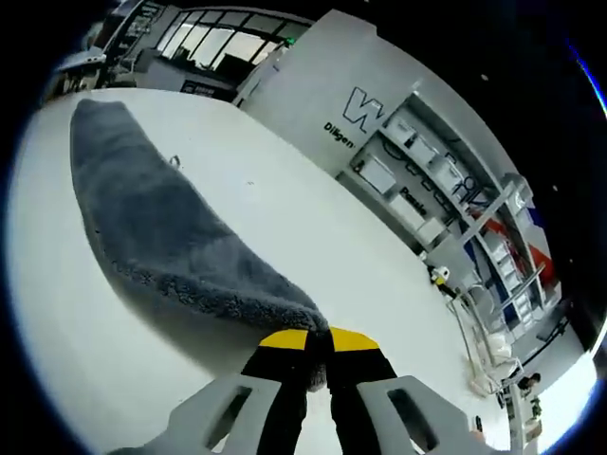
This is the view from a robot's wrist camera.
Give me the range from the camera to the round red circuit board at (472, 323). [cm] I can't see the round red circuit board here.
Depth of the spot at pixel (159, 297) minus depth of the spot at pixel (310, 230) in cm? -27.7cm.
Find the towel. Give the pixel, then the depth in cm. (161, 227), 16.8cm
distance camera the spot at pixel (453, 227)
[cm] 227.2cm.
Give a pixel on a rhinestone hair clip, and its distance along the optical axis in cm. There isn't a rhinestone hair clip in this view.
